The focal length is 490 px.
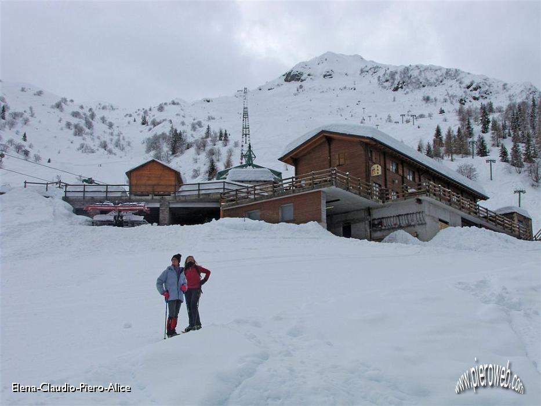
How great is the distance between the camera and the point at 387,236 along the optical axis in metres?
27.3

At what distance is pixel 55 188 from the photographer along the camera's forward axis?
111 ft

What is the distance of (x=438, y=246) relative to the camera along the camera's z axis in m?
24.5

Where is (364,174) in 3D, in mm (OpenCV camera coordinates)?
(5503, -1682, 28562)

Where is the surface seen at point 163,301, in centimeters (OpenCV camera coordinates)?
(-274, 251, 1246)

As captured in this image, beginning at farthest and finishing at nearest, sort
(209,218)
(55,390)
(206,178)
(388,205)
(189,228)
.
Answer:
1. (206,178)
2. (209,218)
3. (388,205)
4. (189,228)
5. (55,390)

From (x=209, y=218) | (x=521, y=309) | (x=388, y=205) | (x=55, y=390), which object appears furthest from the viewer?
(x=209, y=218)

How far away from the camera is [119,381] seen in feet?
19.4

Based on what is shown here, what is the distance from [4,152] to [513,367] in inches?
3050

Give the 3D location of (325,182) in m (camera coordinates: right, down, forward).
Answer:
(2.92, -1.10, 26.12)

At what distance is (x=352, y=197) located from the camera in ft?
88.8

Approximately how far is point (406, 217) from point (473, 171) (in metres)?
48.6

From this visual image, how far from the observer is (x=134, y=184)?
3612cm

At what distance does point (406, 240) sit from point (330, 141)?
8648 mm

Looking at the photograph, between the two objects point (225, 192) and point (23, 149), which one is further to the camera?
point (23, 149)

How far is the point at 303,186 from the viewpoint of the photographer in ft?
89.4

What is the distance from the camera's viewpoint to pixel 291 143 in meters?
32.8

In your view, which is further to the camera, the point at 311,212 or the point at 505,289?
the point at 311,212

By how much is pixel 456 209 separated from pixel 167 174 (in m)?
20.5

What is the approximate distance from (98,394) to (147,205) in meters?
27.7

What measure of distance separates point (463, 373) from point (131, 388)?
426cm

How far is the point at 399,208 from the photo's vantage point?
28.1 metres
